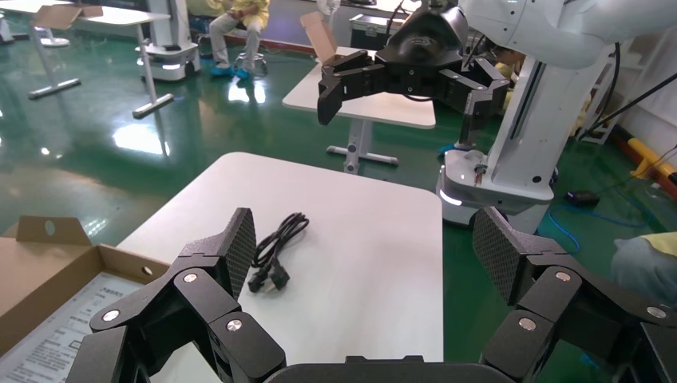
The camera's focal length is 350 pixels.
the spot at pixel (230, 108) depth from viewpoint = 343 centimeters
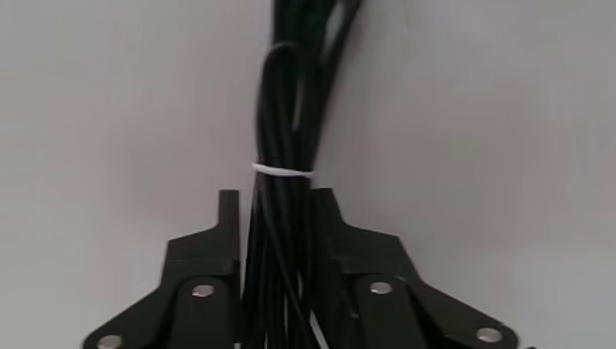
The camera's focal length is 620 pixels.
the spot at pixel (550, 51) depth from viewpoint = 16 centimeters
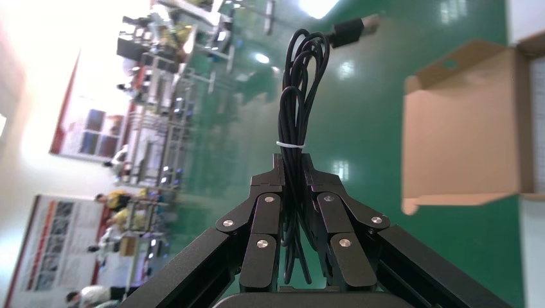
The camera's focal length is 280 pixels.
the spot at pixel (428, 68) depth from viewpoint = 52 centimeters
